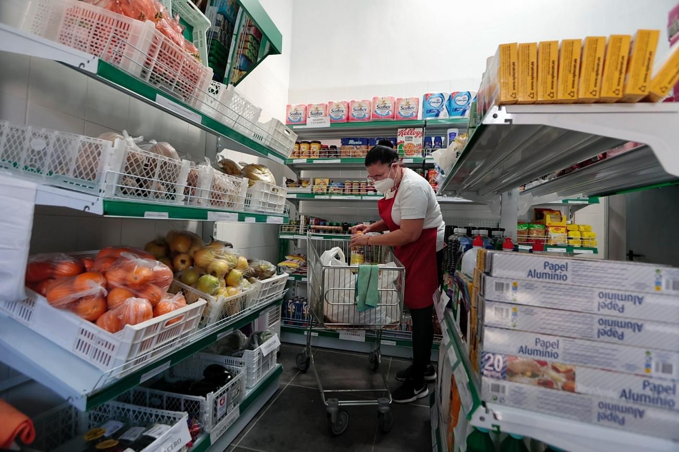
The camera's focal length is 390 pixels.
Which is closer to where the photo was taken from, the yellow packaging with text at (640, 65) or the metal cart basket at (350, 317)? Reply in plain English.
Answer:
The yellow packaging with text, I think.
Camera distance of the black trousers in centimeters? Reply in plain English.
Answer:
Close to 221.1 centimeters.
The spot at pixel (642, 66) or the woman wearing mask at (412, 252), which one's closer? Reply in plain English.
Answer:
I'd say the spot at pixel (642, 66).
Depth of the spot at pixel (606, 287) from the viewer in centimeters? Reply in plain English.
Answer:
It's roughly 93.2 centimeters from the lens.
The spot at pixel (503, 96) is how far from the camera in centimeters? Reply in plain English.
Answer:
I'd estimate 96.8 centimeters.
